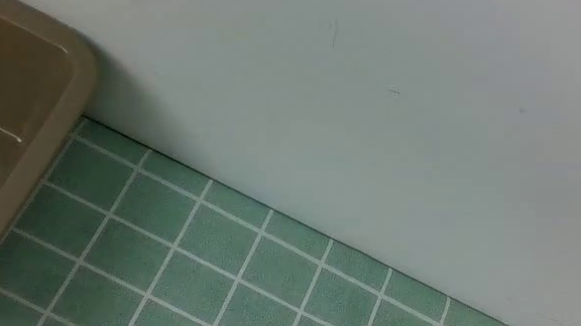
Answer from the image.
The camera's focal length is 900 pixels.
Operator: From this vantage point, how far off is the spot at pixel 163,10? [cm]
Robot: 52.1 cm
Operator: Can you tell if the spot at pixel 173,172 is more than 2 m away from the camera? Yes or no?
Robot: No
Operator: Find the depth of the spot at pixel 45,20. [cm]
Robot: 55.5 cm
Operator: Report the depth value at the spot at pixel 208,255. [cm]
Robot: 60.6 cm
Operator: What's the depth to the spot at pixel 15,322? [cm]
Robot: 54.6 cm
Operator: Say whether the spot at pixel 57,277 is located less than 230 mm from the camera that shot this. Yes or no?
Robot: No
